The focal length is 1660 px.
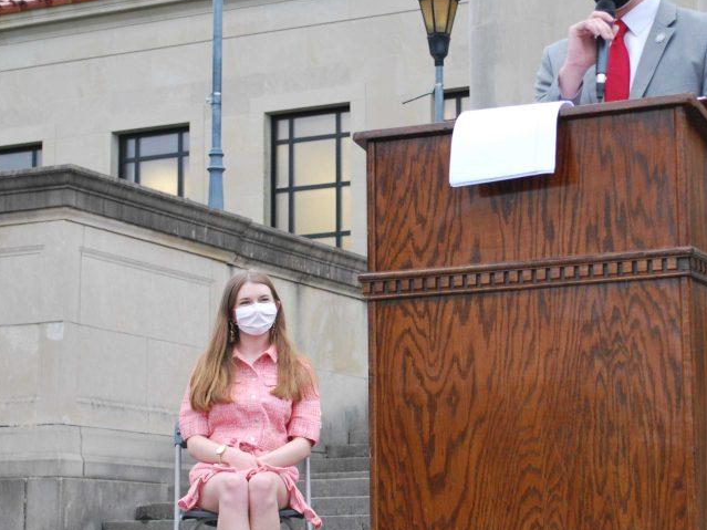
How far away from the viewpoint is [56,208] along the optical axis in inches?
499

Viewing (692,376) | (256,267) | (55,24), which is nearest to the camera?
(692,376)

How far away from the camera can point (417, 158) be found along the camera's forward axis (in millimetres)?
4268

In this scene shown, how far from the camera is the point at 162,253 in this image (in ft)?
45.5

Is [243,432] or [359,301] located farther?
[359,301]

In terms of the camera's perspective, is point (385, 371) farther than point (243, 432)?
No

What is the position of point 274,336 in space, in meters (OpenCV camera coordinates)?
(-0.35, 0.32, 7.44)

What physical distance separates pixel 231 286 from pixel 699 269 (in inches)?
147

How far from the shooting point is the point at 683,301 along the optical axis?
12.7ft

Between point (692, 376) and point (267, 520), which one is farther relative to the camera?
point (267, 520)

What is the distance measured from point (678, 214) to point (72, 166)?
9281mm

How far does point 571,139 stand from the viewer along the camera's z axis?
407 cm

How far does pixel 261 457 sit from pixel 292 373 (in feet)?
1.35

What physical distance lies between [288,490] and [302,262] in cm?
903

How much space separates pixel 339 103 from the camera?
28.4 metres

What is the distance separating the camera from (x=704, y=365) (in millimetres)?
3971

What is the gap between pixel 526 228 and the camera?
13.5ft

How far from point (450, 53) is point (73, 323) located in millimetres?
15390

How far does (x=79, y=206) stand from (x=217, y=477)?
594cm

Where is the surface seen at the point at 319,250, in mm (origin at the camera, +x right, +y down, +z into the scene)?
(-339, -143, 16543)

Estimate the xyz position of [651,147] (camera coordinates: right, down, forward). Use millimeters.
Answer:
(715, -282, 3962)

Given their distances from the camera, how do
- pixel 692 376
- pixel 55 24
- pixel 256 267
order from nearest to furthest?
pixel 692 376
pixel 256 267
pixel 55 24

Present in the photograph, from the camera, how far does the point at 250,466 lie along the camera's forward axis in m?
7.18
